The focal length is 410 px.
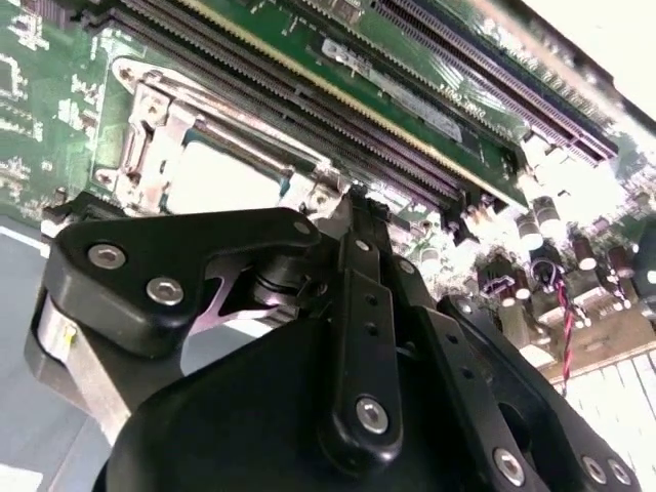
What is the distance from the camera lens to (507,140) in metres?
0.136

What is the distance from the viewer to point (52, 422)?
173 mm

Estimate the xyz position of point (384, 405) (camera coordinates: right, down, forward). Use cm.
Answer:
(0.9, 2.6, 6.6)

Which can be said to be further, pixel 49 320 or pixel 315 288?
pixel 315 288

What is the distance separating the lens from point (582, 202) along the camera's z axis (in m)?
0.151

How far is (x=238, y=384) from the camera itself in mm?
65

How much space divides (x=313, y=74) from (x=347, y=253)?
46 mm

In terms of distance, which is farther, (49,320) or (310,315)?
(310,315)

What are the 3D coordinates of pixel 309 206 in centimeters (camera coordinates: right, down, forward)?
(-0.7, -1.5, 16.4)

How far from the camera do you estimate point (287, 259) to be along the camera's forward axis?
0.106 meters

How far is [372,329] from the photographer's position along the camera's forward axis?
0.273 feet

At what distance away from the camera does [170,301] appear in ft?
0.234

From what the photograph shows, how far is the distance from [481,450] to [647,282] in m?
0.141

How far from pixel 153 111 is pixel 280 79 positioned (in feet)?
0.160

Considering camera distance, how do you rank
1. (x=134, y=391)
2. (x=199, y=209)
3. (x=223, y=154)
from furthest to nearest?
(x=199, y=209), (x=223, y=154), (x=134, y=391)

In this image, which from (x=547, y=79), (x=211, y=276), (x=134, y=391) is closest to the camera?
(x=134, y=391)

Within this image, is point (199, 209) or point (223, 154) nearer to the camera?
point (223, 154)

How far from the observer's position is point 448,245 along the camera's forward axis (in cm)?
17.7

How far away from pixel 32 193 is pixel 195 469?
0.194 m

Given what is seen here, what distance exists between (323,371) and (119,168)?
0.135 meters

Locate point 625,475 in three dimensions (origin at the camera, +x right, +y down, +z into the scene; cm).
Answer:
(5.8, 4.5, 7.9)

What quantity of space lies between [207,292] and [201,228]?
0.051ft

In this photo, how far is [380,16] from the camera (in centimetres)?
11.5
